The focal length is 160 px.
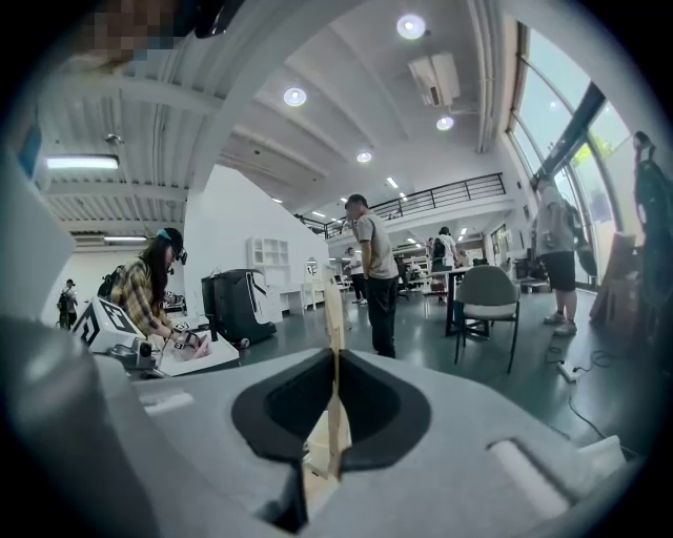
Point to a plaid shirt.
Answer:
(147, 284)

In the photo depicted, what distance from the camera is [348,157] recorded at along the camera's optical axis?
19.592 feet

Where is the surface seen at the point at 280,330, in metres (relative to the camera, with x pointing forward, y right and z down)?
(2.593, -1.013, 1.029)

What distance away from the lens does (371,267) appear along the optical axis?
1302 mm

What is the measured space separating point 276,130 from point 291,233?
3.910 meters

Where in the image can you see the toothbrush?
(334, 310)

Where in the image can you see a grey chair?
[489, 294]

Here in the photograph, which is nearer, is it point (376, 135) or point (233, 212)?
point (233, 212)

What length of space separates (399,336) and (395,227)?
15.799 feet

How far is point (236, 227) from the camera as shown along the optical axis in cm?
297.2

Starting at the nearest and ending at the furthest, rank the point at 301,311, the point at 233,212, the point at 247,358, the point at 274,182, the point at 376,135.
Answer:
the point at 247,358
the point at 233,212
the point at 301,311
the point at 376,135
the point at 274,182

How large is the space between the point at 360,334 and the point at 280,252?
2.737 meters

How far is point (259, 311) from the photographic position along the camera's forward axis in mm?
2090

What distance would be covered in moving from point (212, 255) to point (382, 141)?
690.6 cm

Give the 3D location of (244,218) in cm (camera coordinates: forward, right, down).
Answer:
(316.0, -209.9, -120.1)

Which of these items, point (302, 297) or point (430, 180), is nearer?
point (302, 297)

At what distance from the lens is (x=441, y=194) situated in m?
4.811

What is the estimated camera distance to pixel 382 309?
128.4 cm

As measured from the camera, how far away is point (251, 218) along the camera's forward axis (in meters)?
3.337

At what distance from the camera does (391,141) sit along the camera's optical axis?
16.853 feet
